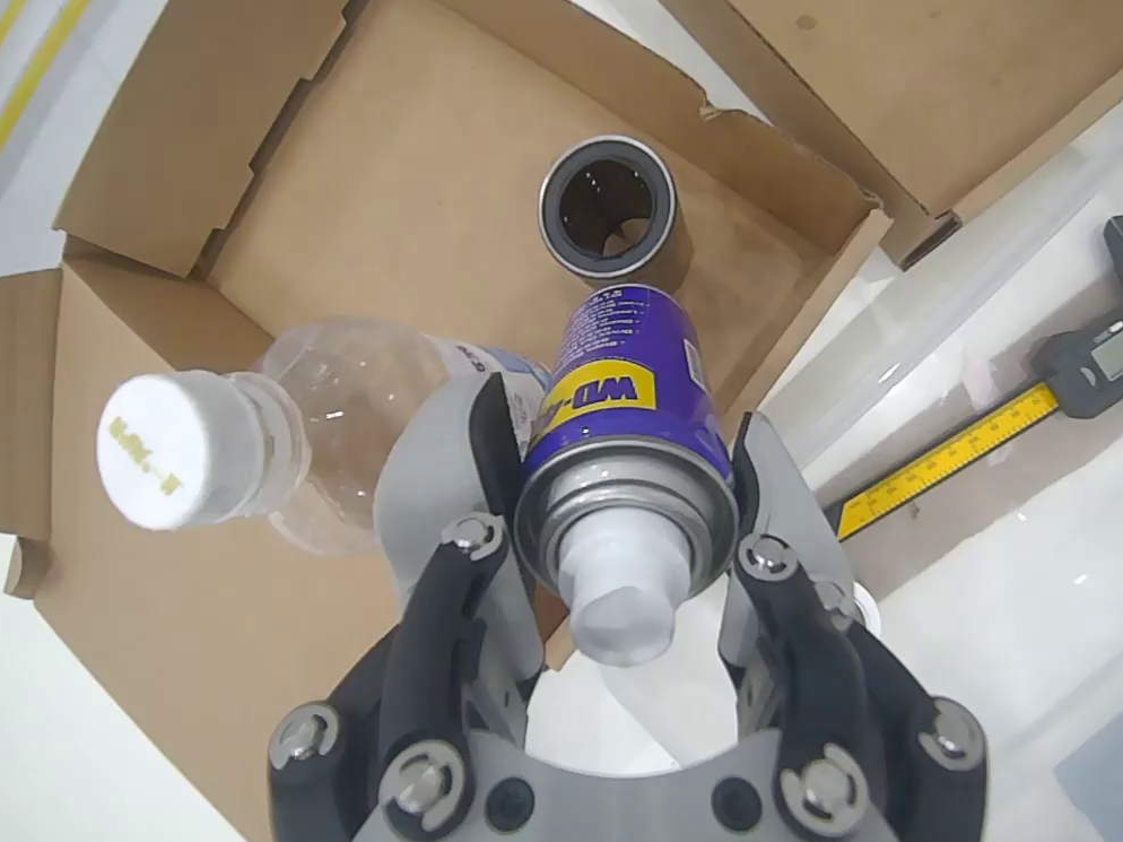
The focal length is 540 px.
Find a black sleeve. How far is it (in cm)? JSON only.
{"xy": [610, 205], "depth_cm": 23.3}
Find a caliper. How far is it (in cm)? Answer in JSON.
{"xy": [1108, 343], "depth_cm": 20.9}
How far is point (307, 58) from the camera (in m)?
0.27
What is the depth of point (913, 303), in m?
0.24
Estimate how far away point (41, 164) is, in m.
1.37
